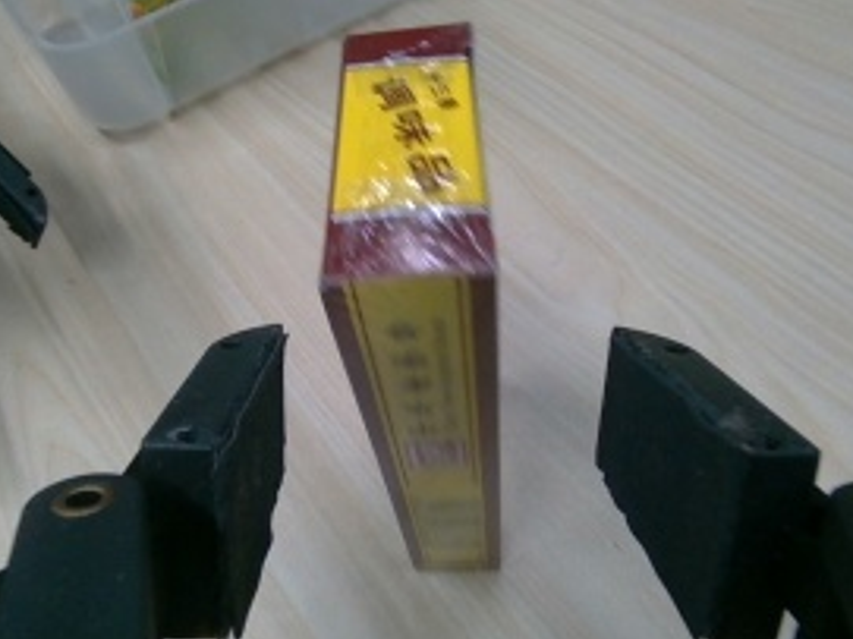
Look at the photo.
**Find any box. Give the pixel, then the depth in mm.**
<420, 341>, 103 millimetres

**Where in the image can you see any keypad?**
I don't see any keypad in this image.

